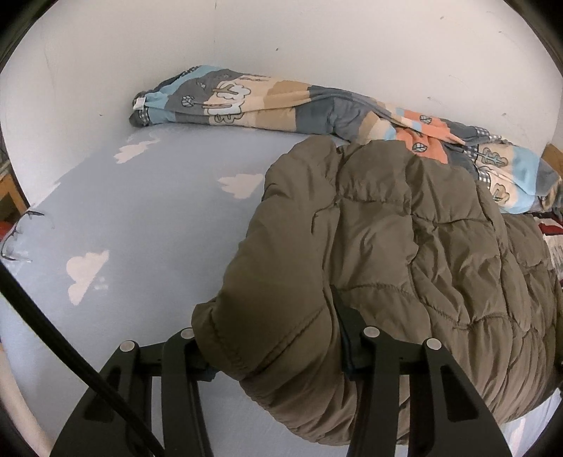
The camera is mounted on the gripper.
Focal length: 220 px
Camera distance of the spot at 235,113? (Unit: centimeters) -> About 54.0 cm.
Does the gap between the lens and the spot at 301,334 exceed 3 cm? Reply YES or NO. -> YES.
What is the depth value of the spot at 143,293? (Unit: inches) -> 8.2 in.
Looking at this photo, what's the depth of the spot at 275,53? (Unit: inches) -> The depth is 29.7 in.
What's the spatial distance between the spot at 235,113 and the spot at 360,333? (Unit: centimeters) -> 62.3 cm
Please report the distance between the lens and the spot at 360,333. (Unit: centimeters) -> It's 7.1 cm away.
